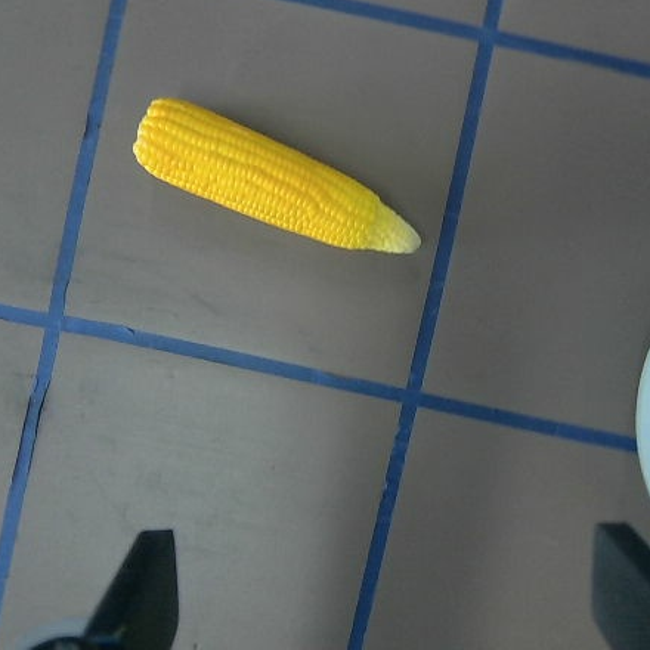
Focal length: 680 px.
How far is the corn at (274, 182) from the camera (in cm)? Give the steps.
Real span ≈ 18.3 cm
Endpoints: (139, 126), (418, 243)
Span in the image = √((418 − 139)² + (243 − 126)²) = 303 px
Depth = focal length × real span / span in the image = 680 × 18.3 / 303 = 41.1 cm
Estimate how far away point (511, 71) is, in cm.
43.8
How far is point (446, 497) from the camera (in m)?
0.449
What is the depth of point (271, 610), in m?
0.453
